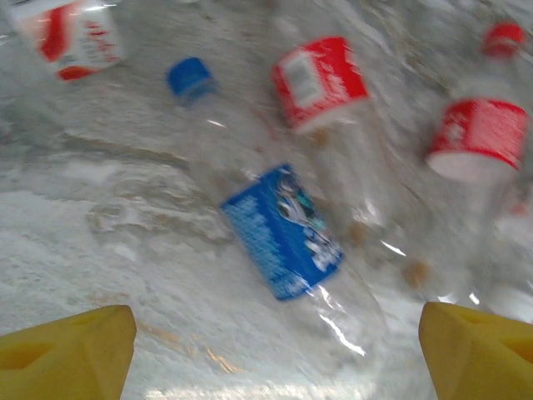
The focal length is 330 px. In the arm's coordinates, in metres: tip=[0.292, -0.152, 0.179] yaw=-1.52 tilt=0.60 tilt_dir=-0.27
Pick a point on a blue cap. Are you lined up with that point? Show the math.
Blue cap: pixel (187, 75)
Where the gripper would land if it went straight down: (230, 271)
Gap right in the picture ≈ -0.033 m
Gap up in the picture ≈ 0.133 m
Picture right, in the arm's axes = (cos(yaw), sin(yaw)) = (cos(-1.52), sin(-1.52)) = (0.051, -0.999)
Picture up, in the arm's axes = (-sin(yaw), cos(yaw)) = (0.999, 0.051)
Move = gap right × picture right + gap up × picture up = -0.033 × (0.051, -0.999) + 0.133 × (0.999, 0.051) = (0.131, 0.040) m
Goal = tip + move = (0.292, -0.152) + (0.131, 0.040) = (0.423, -0.112) m
Distance to move = √(0.131² + 0.040²) = 0.137 m
Lined up (within 0.02 m)? 0.137 ≥ 0.02, so no
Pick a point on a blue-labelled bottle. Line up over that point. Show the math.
Blue-labelled bottle: pixel (237, 164)
Where the gripper would land if it went straight down: (230, 271)
Gap right in the picture ≈ 0.004 m
Gap up in the picture ≈ 0.083 m
Picture right, in the arm's axes = (cos(yaw), sin(yaw)) = (cos(-1.52), sin(-1.52)) = (0.051, -0.999)
Picture up, in the arm's axes = (-sin(yaw), cos(yaw)) = (0.999, 0.051)
Move = gap right × picture right + gap up × picture up = 0.004 × (0.051, -0.999) + 0.083 × (0.999, 0.051) = (0.083, 0.000) m
Goal = tip + move = (0.292, -0.152) + (0.083, 0.000) = (0.375, -0.152) m
Distance to move = √(0.083² + 0.000²) = 0.083 m
Lined up before the move (within 0.02 m)? 0.083 ≥ 0.02, so no
